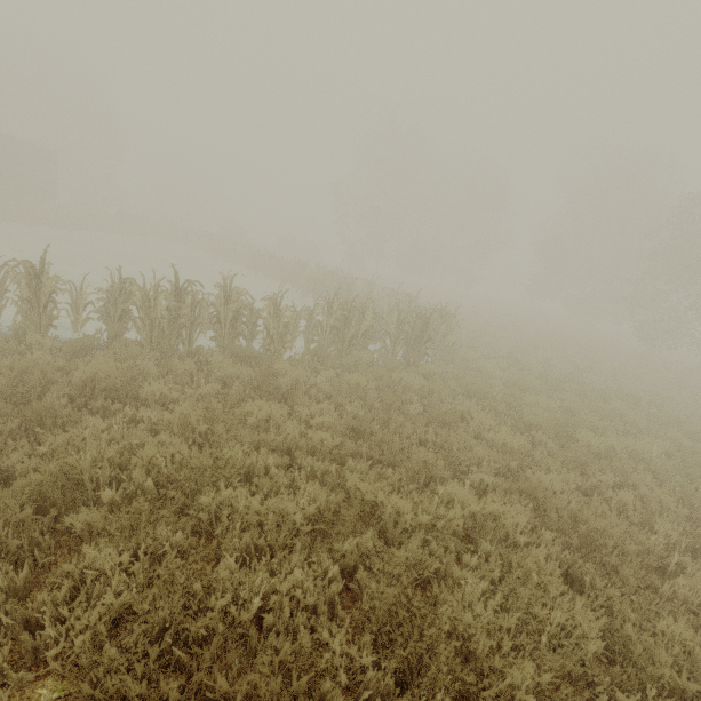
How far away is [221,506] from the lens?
12.5 feet

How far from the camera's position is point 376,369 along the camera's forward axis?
960 cm

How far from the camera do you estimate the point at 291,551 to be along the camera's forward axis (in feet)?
12.7

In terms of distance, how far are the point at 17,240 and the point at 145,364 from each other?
883 inches

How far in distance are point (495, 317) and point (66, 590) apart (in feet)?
92.3

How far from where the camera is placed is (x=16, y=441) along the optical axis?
4.10 metres

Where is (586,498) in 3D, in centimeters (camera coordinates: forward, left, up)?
(567, -364, -228)

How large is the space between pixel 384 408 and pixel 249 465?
3.24 m

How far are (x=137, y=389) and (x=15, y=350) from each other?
2495 millimetres

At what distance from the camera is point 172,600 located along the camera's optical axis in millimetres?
2856

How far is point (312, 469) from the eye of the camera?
4988 mm

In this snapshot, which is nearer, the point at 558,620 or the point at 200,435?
the point at 558,620

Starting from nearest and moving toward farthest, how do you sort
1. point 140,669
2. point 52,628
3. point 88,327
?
point 140,669, point 52,628, point 88,327

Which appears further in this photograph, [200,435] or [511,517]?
[200,435]

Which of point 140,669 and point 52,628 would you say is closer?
point 140,669

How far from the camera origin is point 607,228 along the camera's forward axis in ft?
108

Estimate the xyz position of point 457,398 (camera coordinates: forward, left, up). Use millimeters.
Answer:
(8587, -2521, -1122)

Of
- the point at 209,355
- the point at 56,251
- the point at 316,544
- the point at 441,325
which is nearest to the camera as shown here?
the point at 316,544
